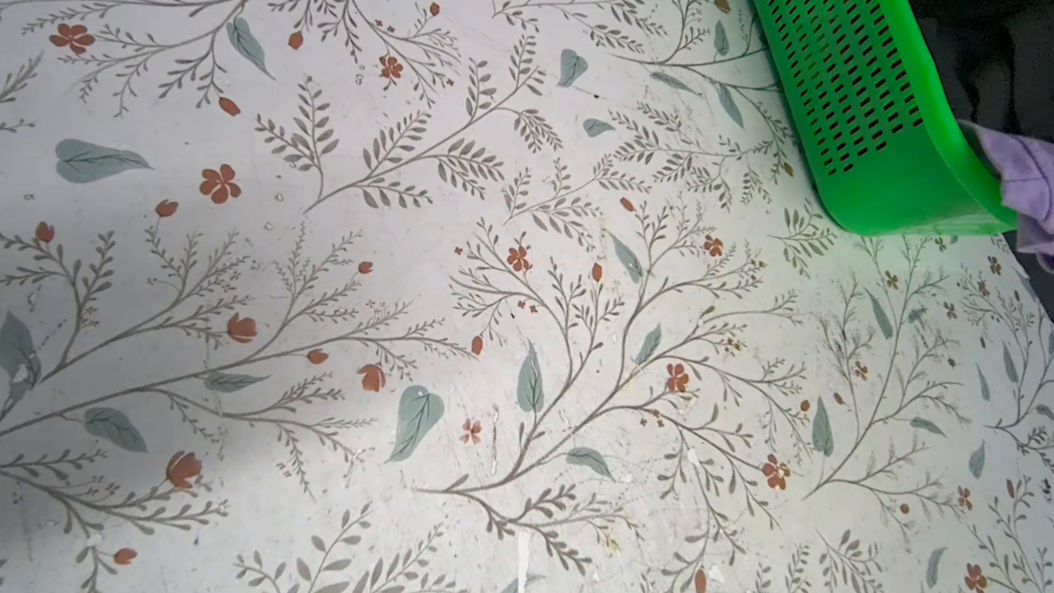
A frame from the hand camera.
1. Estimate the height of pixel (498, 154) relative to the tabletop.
0.0cm
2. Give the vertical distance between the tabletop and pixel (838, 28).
5.7cm
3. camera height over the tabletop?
23.3cm
